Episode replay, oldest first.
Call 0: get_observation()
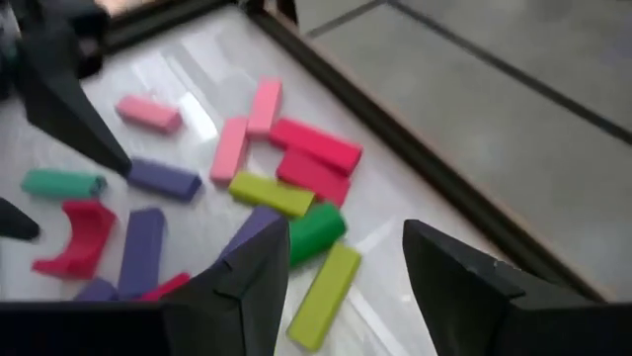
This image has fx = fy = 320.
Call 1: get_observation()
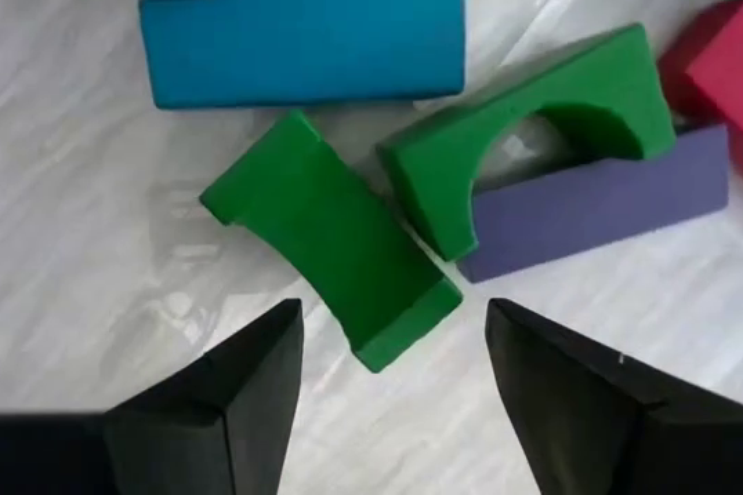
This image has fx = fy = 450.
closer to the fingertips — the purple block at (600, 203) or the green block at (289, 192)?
The green block

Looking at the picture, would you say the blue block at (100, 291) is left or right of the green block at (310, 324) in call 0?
Left

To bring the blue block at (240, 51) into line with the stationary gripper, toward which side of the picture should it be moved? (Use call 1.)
Right

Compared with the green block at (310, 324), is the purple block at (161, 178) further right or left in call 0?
Left

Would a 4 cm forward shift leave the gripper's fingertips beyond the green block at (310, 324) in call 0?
No

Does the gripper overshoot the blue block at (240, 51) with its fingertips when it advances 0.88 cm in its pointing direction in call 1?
No

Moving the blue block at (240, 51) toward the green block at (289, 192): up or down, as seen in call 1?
Down

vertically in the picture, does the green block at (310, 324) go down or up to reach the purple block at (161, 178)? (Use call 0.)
Up

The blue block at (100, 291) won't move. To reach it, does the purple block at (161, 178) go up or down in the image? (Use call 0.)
Down

